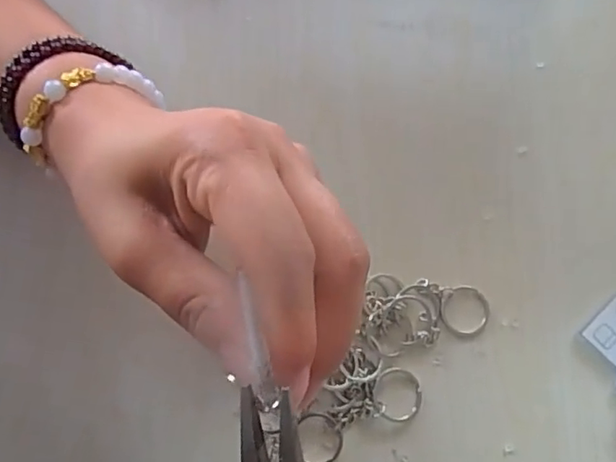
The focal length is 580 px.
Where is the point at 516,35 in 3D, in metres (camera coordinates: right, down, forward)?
(0.117, -0.110, 0.325)

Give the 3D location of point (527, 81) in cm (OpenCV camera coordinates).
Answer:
(12.2, -8.3, 32.3)

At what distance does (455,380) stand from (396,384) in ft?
0.095

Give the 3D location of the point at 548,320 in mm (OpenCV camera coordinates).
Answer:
(121, 45, 292)

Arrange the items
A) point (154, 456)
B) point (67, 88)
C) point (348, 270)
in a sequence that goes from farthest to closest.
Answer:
point (154, 456)
point (67, 88)
point (348, 270)

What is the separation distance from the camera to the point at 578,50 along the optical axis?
0.327 metres

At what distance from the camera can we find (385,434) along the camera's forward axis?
27.5cm

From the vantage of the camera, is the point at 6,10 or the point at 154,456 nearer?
the point at 6,10

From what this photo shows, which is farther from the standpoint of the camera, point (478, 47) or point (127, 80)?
point (478, 47)

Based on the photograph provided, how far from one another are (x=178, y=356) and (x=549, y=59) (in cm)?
25.6

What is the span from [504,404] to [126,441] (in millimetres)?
181

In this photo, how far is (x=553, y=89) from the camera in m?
0.324

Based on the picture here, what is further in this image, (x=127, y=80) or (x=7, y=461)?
(x=7, y=461)

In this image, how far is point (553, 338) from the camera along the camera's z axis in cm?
28.9

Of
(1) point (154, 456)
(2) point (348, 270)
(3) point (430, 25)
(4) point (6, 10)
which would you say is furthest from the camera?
(3) point (430, 25)

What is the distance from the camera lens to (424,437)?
276mm

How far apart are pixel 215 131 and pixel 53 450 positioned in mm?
195

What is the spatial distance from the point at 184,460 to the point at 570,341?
0.643 feet

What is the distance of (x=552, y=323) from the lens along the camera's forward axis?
0.955ft

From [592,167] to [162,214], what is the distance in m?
0.249

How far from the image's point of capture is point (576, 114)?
0.322 meters

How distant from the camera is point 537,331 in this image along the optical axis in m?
0.290

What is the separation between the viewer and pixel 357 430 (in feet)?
0.900
